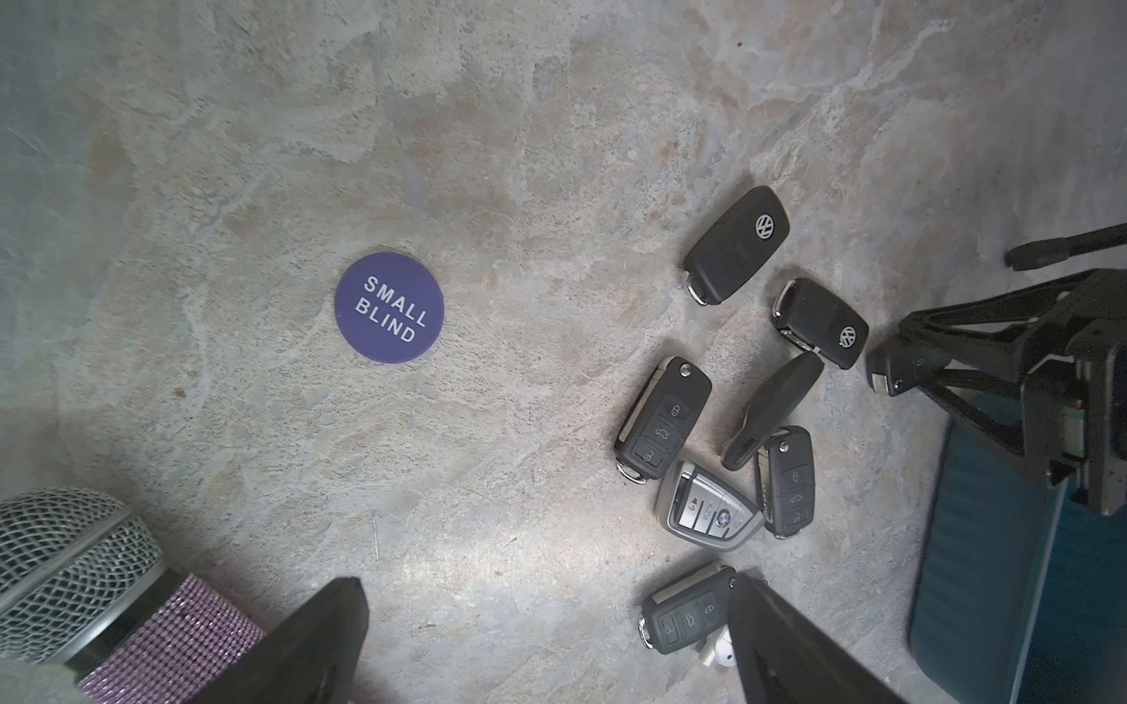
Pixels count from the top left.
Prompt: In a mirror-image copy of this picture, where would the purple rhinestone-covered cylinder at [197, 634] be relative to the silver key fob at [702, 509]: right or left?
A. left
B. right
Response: B

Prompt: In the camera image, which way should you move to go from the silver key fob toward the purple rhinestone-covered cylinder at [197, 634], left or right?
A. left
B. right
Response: A

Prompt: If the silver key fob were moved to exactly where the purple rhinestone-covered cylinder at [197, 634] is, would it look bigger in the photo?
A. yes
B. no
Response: A

